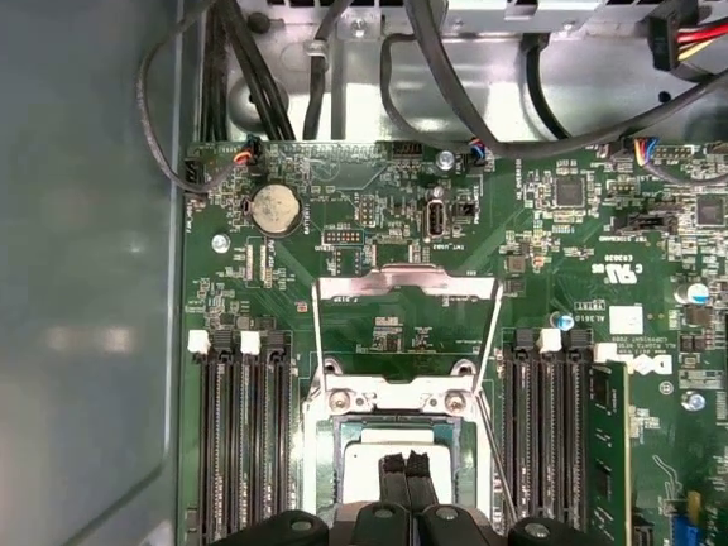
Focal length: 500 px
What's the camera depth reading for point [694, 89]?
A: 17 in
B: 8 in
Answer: B
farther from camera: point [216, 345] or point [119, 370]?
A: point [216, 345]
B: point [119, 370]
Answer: A
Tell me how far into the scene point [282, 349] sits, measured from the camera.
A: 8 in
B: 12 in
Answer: A
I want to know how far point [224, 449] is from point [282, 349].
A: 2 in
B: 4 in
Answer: A
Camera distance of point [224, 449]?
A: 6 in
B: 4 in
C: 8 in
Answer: C
